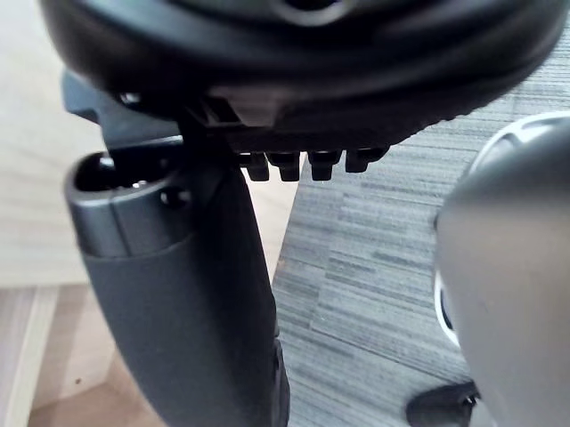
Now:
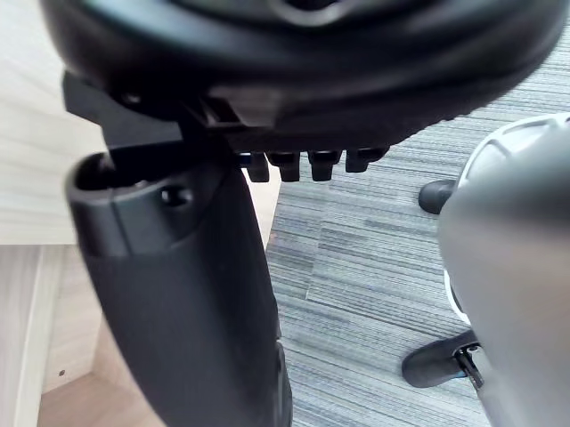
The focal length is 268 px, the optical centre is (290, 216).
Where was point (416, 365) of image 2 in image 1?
[421, 408]
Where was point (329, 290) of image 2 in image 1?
[333, 321]
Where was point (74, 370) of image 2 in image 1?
[90, 379]
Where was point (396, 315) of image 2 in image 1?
[403, 353]
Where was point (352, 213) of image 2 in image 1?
[360, 244]
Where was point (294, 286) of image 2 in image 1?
[299, 314]
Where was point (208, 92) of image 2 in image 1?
on the gripper
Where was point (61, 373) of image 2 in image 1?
[77, 381]
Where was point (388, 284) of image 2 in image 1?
[395, 320]
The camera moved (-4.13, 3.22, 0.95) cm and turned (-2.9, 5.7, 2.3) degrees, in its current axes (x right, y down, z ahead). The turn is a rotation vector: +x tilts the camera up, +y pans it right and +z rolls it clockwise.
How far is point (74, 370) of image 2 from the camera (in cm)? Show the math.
Same point in image 1: (90, 379)
Lens distortion: small
With the camera's turn undone = (90, 379) rotated by (2.9, -5.7, -2.3) degrees = (59, 382)
Disparity in x = 59 - 74 = -15 px
Pixels from centre = 59 - 290 = -231 px
Depth = (focal length * move right - pixels from centre * move ahead) / disparity = (268 * (-4.13) - (-231) * 0.95) / (-15) = (-1106.84 - (-219.45)) / (-15) = -887.39 / (-15) = 59.2 cm
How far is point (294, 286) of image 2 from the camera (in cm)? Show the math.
Same point in image 1: (299, 314)
Lens distortion: small
With the camera's turn undone = (299, 314) rotated by (2.9, -5.7, -2.3) degrees = (276, 299)
Disparity in x = 276 - 294 = -18 px
Pixels from centre = 276 - 290 = -14 px
Depth = (focal length * move right - pixels from centre * move ahead) / disparity = (268 * (-4.13) - (-14) * 0.95) / (-18) = (-1106.84 - (-13.3)) / (-18) = -1093.54 / (-18) = 60.8 cm
